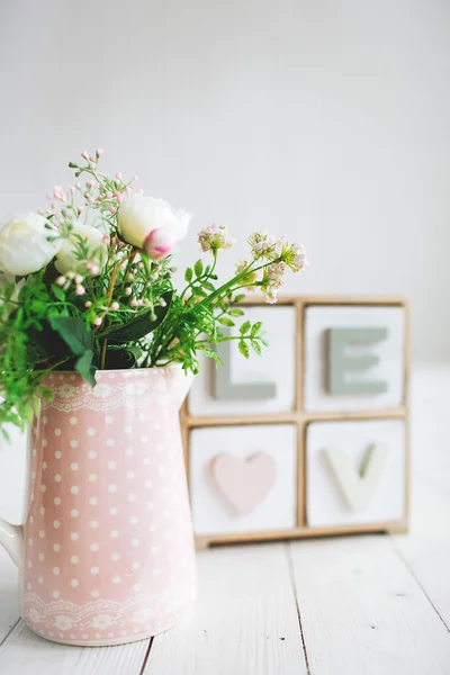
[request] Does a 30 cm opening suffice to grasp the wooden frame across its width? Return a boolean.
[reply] True
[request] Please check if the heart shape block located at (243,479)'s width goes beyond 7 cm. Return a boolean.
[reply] False
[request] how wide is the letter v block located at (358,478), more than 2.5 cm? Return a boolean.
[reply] True
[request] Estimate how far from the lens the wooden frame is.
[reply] 76 cm
